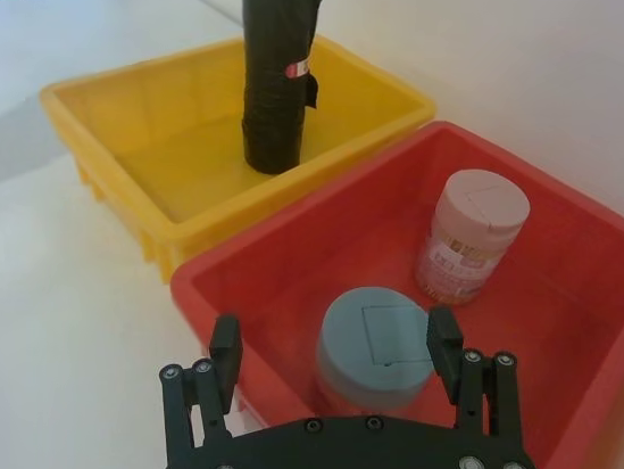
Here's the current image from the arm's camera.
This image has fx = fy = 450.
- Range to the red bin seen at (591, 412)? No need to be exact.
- ~0.19 m
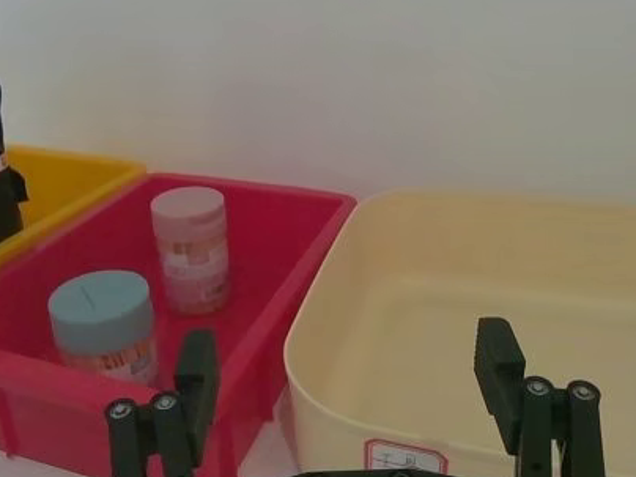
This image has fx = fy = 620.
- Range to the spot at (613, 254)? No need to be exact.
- ~0.44 m
